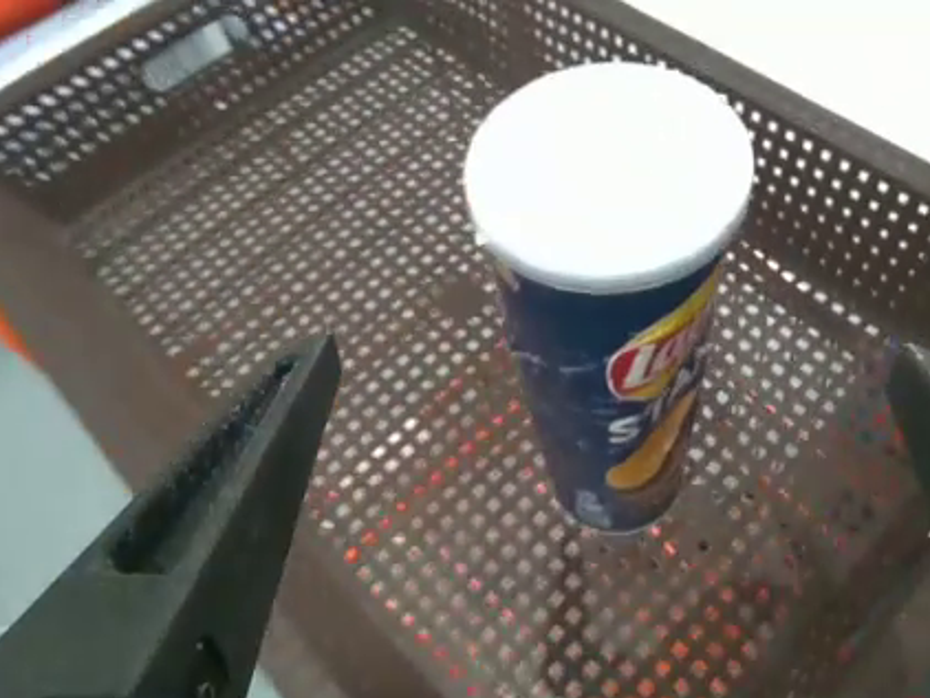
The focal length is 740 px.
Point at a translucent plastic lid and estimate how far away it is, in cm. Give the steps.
Position in the image: (611, 164)
Edges: (466, 178), (752, 178)
Apparent size = 752 - 466 = 286 px
Actual size: about 7.1 cm
Depth = focal length * actual size / apparent size = 740 * 7.1 / 286 = 18.4 cm
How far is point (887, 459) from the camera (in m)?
0.374
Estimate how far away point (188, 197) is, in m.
0.487
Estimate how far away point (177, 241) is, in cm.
47.0
